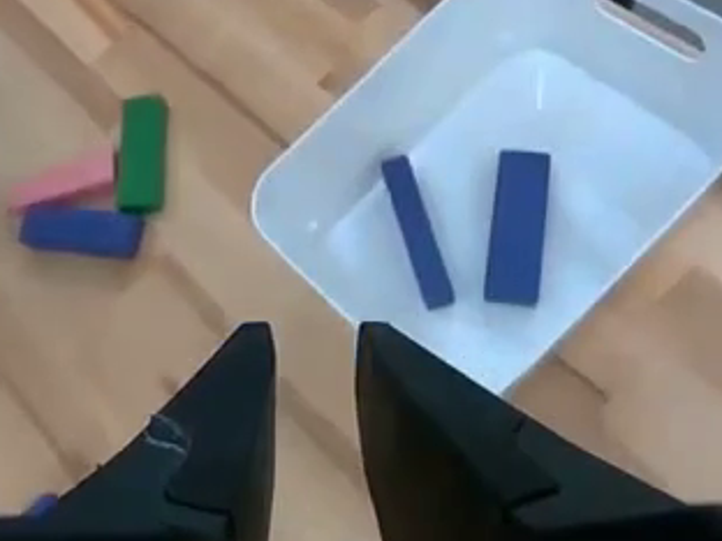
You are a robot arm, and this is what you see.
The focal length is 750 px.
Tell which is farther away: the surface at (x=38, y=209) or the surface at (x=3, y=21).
surface at (x=3, y=21)
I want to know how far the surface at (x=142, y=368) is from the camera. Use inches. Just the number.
15.8
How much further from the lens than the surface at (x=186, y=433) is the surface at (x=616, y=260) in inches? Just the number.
11.9
